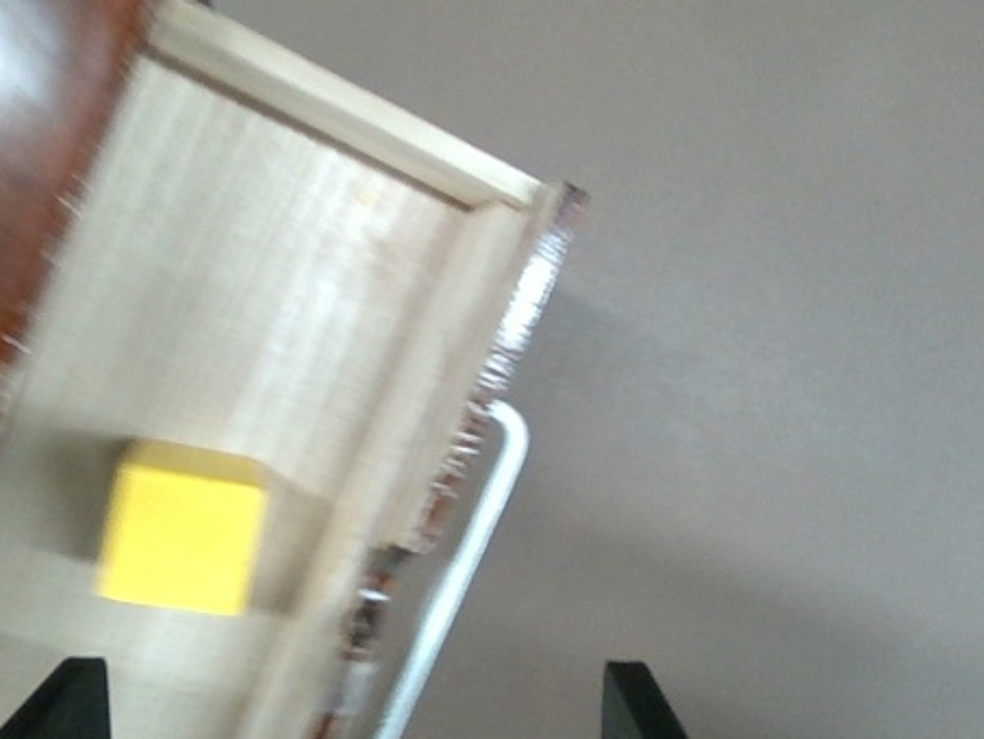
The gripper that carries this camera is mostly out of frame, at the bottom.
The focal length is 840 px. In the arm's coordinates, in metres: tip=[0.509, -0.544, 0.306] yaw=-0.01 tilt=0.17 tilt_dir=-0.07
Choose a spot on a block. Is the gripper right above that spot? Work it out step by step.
Block: pixel (187, 509)
Spot straight below the gripper: (306, 490)
Error right in the picture: about -0.045 m
Error up in the picture: about 0.006 m (as if seen from straight overhead; perspective puts the point's pixel below the landing spot)
Picture right, in the arm's axes = (cos(yaw), sin(yaw)) = (cos(-0.01), sin(-0.01)) = (1.000, -0.010)
Picture up, in the arm's axes = (-sin(yaw), cos(yaw)) = (0.010, 1.000)
Move = error right * picture right + error up * picture up = -0.045 * (1.000, -0.010) + 0.006 * (0.010, 1.000) = (-0.045, 0.006) m
Goal = tip + move = (0.509, -0.544) + (-0.045, 0.006) = (0.464, -0.538) m
Distance to move = sqrt((-0.045)^2 + 0.006^2) = 0.045 m
Lined up (within 0.02 m)? 0.045 >= 0.02, so no
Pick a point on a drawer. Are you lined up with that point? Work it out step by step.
Drawer: pixel (298, 281)
Spot straight below the gripper: (306, 490)
Error right in the picture: about -0.001 m
Error up in the picture: about 0.088 m
Picture right, in the arm's axes = (cos(yaw), sin(yaw)) = (cos(-0.01), sin(-0.01)) = (1.000, -0.010)
Picture up, in the arm's axes = (-sin(yaw), cos(yaw)) = (0.010, 1.000)
Move = error right * picture right + error up * picture up = -0.001 * (1.000, -0.010) + 0.088 * (0.010, 1.000) = (0.000, 0.088) m
Goal = tip + move = (0.509, -0.544) + (0.000, 0.088) = (0.509, -0.456) m
Distance to move = sqrt(0.000^2 + 0.088^2) = 0.088 m
Lined up (within 0.02 m)? 0.088 >= 0.02, so no
